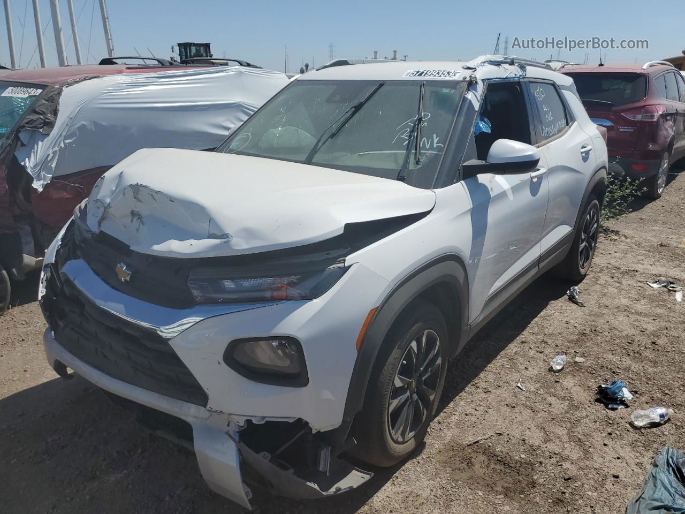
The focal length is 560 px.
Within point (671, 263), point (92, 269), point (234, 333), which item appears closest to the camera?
point (234, 333)

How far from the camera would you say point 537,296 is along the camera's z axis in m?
5.04

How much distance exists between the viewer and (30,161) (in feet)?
14.7

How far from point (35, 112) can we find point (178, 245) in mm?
3310

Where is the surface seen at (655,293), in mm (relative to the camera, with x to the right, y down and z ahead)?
(2798, 323, 5047)

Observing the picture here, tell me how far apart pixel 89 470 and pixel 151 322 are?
1.19 meters

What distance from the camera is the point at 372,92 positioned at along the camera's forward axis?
339 centimetres

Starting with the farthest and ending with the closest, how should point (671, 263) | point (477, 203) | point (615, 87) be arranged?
point (615, 87), point (671, 263), point (477, 203)

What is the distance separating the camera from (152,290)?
2.26 m

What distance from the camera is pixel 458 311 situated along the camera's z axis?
2.94 m

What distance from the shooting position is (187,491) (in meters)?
2.67

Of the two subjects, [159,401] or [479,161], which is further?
[479,161]

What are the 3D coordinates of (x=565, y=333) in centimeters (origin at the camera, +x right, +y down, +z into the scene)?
(171, 59, 432)

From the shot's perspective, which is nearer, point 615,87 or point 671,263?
point 671,263

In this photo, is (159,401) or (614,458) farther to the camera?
(614,458)

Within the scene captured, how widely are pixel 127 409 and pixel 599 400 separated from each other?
2.69 meters

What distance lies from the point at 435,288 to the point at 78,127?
366 cm

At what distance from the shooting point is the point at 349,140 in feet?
10.5

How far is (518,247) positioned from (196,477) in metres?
2.28

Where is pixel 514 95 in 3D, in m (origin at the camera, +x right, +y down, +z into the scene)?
(1.16, -1.09, 3.81)

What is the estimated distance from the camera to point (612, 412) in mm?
3326

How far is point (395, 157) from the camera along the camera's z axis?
2.97 meters

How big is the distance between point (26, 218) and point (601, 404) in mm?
4366
